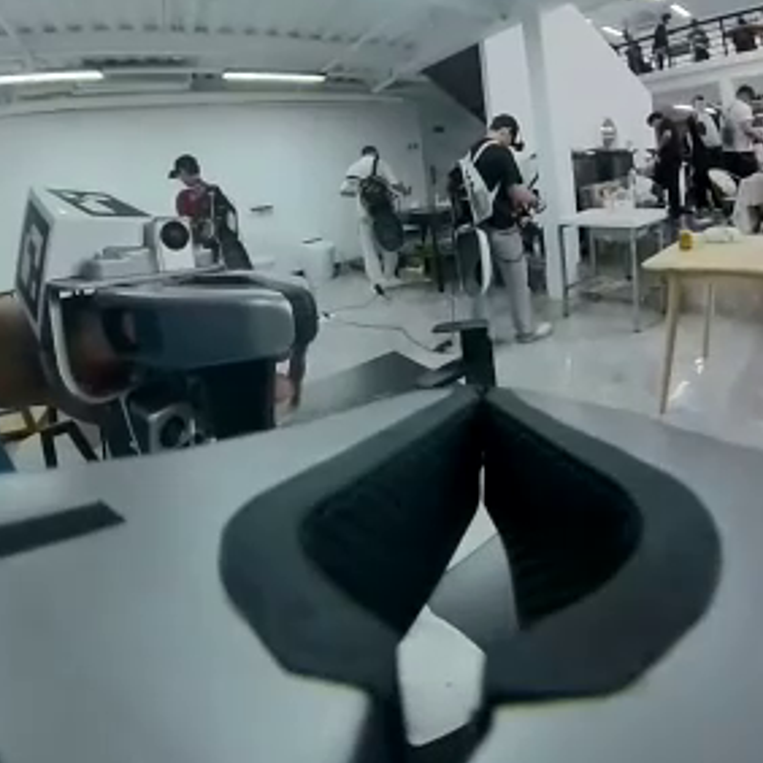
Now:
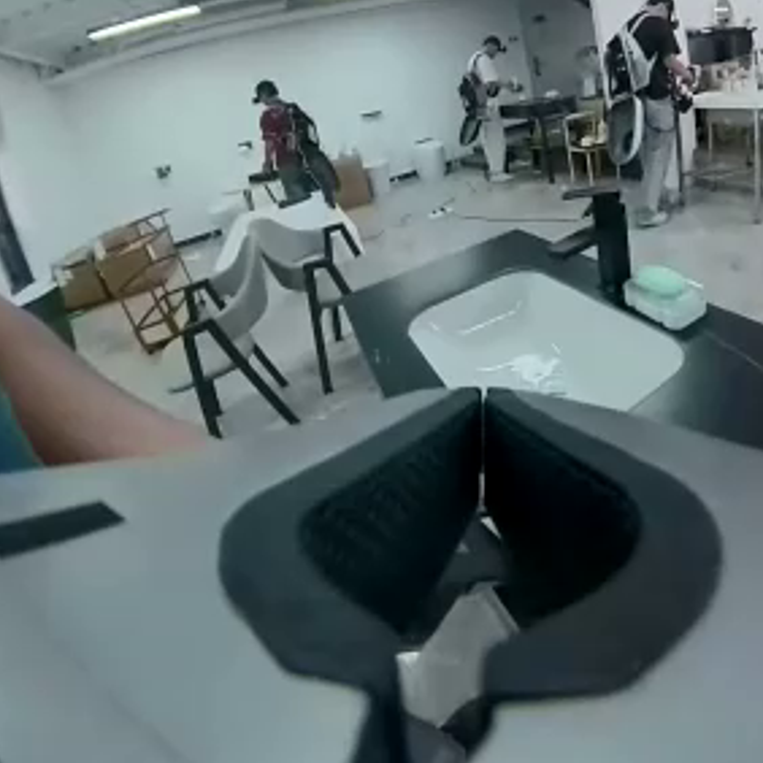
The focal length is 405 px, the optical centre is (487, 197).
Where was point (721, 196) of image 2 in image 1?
[603, 306]
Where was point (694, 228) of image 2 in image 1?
[576, 340]
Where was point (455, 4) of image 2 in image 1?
[358, 107]
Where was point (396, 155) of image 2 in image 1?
[283, 253]
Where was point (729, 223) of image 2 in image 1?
[610, 333]
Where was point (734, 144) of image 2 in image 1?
[614, 259]
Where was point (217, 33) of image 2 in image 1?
[117, 102]
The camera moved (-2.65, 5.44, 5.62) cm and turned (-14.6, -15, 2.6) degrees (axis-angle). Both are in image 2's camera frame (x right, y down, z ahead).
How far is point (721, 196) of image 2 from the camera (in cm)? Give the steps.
In image 1: (603, 306)
Lens distortion: too large to triangulate
Depth by eye: about 281.5 cm
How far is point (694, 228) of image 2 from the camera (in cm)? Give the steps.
In image 1: (576, 340)
Lens distortion: too large to triangulate
Depth by eye: about 244.7 cm
